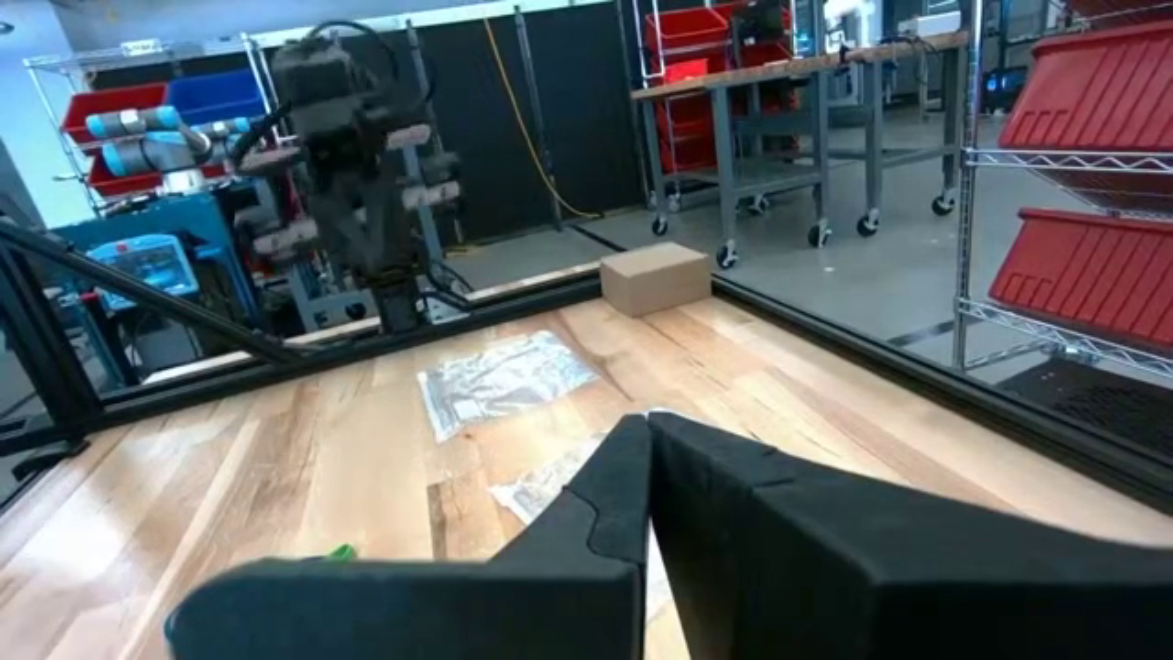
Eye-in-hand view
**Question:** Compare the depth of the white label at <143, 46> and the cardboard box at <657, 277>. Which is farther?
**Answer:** the white label

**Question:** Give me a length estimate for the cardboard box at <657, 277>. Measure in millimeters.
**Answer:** approximately 127 mm

